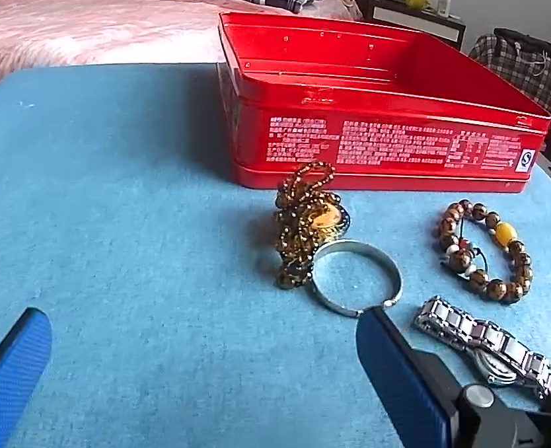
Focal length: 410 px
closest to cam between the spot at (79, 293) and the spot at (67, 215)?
From the camera's viewpoint, the closer of the spot at (79, 293) and the spot at (67, 215) is the spot at (79, 293).
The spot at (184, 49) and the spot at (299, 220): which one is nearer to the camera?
Of the spot at (184, 49) and the spot at (299, 220), the lower depth value goes to the spot at (299, 220).
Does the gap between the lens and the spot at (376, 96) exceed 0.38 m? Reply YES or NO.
NO
